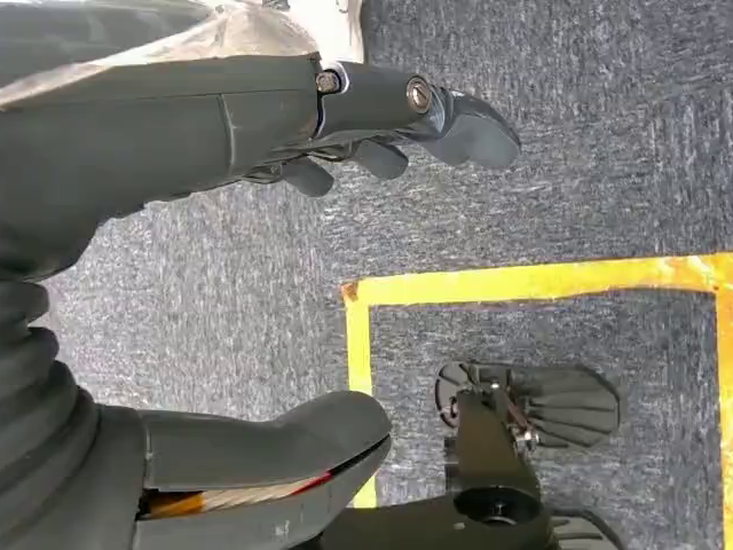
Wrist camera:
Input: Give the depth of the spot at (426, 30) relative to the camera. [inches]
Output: 27.5 in
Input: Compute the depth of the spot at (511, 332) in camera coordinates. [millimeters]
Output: 636 mm
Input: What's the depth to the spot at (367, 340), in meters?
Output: 0.774 m
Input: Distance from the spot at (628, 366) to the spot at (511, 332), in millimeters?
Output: 144 mm
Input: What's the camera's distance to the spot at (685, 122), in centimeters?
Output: 52.2 cm
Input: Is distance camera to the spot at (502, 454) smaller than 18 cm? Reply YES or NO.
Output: NO
